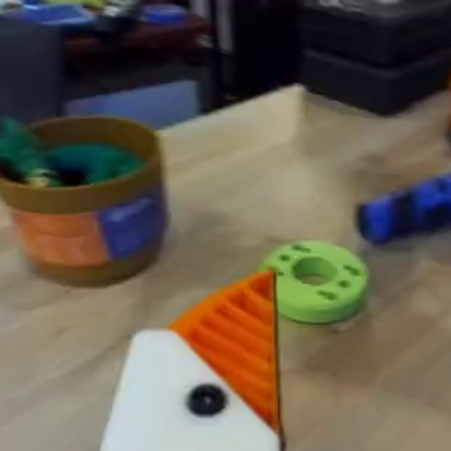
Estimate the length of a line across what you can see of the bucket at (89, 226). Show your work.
Real size ≈ 12.6 cm
Edge pixels: (17, 233), (160, 159)
Apparent size = sqrt((160 - 17)^2 + (233 - 159)^2) = 161 px
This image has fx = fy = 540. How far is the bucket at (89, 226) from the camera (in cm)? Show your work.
Distance from the camera = focal length * real size / apparent size = 540 * 12.6 / 161 = 42.3 cm
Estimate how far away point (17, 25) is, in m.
1.136
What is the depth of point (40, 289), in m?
0.450
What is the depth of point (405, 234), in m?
0.517
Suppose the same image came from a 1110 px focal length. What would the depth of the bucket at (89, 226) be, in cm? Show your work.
Distance from the camera = focal length * real size / apparent size = 1110 * 12.6 / 161 = 86.9 cm
